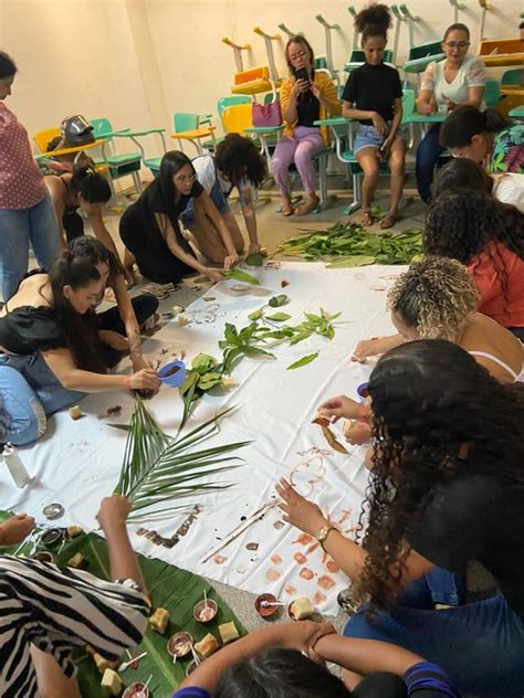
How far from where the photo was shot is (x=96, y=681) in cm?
140

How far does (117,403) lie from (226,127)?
3.78 m

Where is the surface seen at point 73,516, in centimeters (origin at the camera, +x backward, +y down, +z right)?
(-188, 60, -67)

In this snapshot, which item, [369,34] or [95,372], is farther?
[369,34]

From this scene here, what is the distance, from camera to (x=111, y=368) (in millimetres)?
2746

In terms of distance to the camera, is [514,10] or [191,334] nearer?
[191,334]

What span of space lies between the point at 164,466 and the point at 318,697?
1371mm

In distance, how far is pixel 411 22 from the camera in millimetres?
4754

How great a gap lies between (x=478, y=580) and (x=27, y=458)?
5.70 feet

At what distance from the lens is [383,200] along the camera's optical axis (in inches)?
186

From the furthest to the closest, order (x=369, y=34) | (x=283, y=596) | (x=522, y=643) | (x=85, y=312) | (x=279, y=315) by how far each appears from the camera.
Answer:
(x=369, y=34) > (x=279, y=315) > (x=85, y=312) > (x=283, y=596) > (x=522, y=643)

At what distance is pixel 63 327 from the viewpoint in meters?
2.21

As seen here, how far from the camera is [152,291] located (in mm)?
3594

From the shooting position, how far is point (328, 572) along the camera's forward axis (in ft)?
5.15

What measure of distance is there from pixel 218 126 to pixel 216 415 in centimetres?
501

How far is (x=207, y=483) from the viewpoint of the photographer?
1.94 metres

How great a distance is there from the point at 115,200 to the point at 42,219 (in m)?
3.12

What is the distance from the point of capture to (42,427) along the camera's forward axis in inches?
90.0

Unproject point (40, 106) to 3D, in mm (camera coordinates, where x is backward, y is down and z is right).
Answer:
(-5574, -2560, -2339)

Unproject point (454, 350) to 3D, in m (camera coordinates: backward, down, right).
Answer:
(-0.95, 0.00, 0.35)

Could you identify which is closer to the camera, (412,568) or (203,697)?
(203,697)

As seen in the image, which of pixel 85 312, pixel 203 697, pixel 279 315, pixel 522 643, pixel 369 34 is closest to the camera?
pixel 203 697

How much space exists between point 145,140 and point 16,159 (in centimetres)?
415
